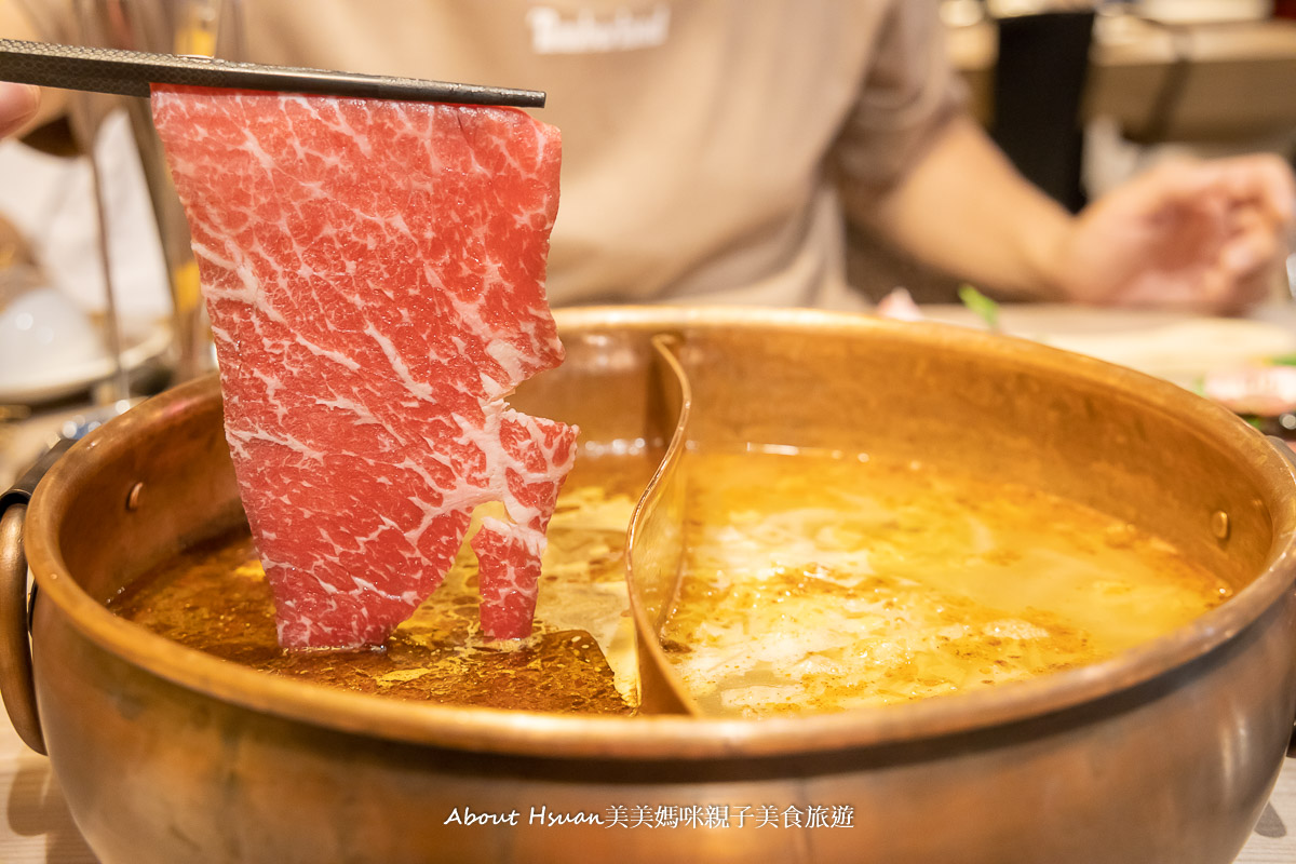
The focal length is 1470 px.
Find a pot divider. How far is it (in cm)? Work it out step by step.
Location: (660, 544)
Edges: (652, 713), (670, 335)
Apparent span = √((670 - 652)² + (713 - 335)²) = 378 px
Physical span ≈ 9.5 cm
Distance from the camera = focal length · physical span / apparent span = 1470 · 9.5 / 378 = 36.9 cm
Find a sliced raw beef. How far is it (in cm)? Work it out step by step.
Location: (375, 345)
Edges: (332, 99), (421, 602)
Apparent span = √((421 - 332)² + (602 - 99)²) = 511 px
Physical span ≈ 12.4 cm
Distance from the camera = focal length · physical span / apparent span = 1470 · 12.4 / 511 = 35.7 cm
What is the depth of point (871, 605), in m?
0.390
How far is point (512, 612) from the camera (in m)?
0.369
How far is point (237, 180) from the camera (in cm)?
34.3
